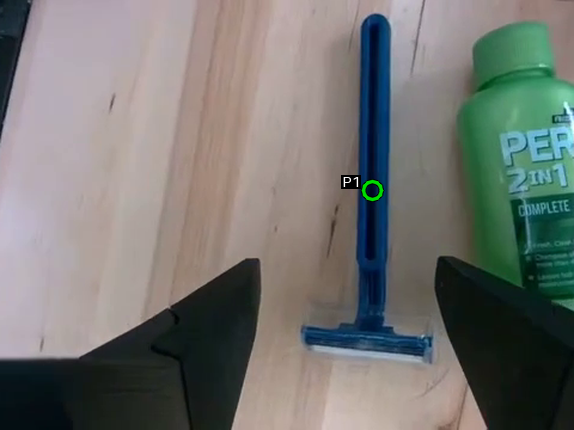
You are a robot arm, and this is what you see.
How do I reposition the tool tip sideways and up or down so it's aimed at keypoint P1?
0.6 centimetres right / 1.8 centimetres up
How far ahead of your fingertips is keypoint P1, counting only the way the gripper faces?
2.5 centimetres
